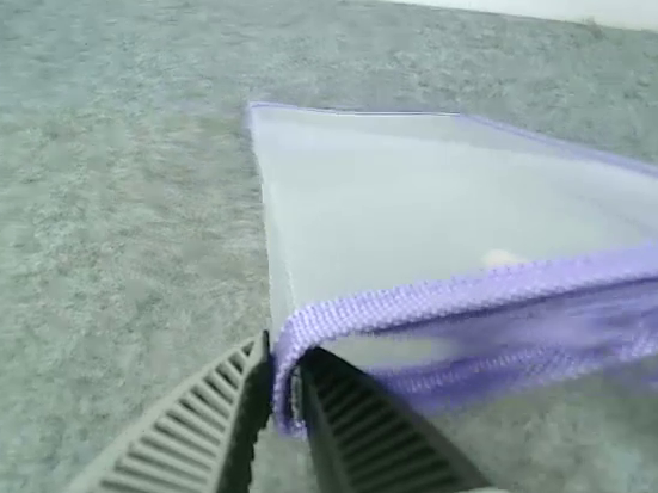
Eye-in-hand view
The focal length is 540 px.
From the camera's viewpoint, the closer of the pouch located at (412, 202) and pixel (134, 13) is the pouch located at (412, 202).
Of pixel (432, 408) and pixel (146, 59), the one sitting further away is pixel (146, 59).
Measured from the camera, the closer of pixel (583, 143) and pixel (474, 213) is pixel (474, 213).
The real-world distance between pixel (583, 143) and the pouch located at (412, 202) is approximately 137 millimeters.
Measured from the camera, pixel (579, 102) is 357 millimeters away.
